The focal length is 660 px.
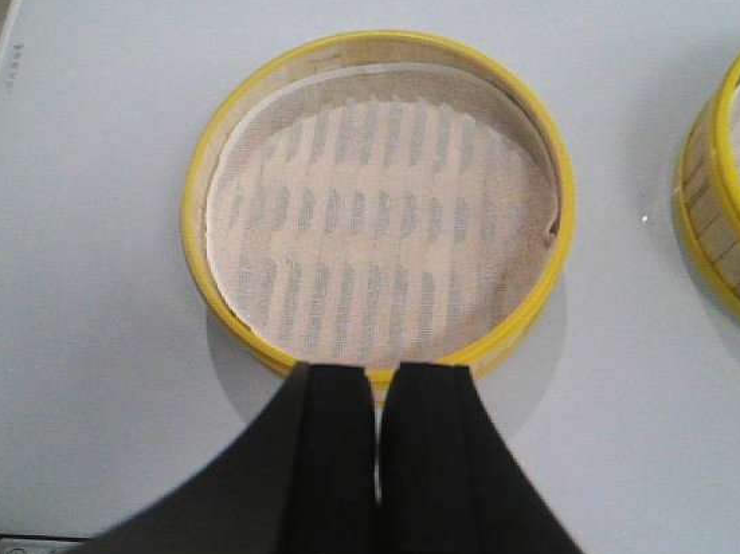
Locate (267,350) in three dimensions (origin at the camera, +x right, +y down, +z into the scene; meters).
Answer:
(-0.053, 0.038, 0.341)

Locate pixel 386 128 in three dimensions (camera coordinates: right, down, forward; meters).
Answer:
(0.011, -0.098, 0.428)

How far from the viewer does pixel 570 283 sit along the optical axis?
1.335 feet

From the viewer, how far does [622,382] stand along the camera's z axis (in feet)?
1.252

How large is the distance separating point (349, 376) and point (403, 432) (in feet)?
0.060

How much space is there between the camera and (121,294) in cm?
42.7

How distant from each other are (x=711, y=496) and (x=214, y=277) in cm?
29.5

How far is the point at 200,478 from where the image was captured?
0.262 feet

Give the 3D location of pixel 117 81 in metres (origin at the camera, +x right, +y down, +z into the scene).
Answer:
(-0.187, -0.145, 0.490)

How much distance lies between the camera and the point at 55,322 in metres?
0.423

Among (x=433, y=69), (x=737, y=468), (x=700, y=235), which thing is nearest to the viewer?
(x=737, y=468)

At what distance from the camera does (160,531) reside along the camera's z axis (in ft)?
0.230

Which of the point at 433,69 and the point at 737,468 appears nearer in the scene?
the point at 737,468

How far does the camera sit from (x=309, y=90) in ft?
1.424

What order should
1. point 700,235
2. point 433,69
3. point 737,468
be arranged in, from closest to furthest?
1. point 737,468
2. point 700,235
3. point 433,69

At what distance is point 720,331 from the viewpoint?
38.7 centimetres

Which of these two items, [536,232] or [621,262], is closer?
[536,232]

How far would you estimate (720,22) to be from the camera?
18.34 inches

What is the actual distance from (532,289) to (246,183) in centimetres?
19.4

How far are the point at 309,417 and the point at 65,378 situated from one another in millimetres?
362

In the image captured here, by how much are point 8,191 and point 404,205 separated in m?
0.277

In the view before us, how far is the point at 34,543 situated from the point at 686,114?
0.478 m

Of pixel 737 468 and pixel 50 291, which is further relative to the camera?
pixel 50 291
